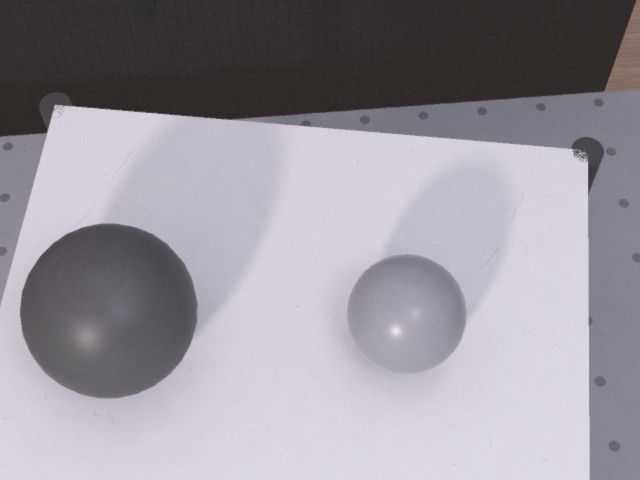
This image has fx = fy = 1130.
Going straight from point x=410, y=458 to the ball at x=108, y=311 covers 0.111 meters.
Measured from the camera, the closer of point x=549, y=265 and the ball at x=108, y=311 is the ball at x=108, y=311.
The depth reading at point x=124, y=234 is 0.356 meters.
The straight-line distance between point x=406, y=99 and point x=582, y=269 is 0.661 meters.
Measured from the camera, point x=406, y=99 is 1.051 meters away.
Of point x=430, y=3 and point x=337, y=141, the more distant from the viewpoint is point x=430, y=3.
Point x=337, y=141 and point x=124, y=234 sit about 0.109 meters from each other.
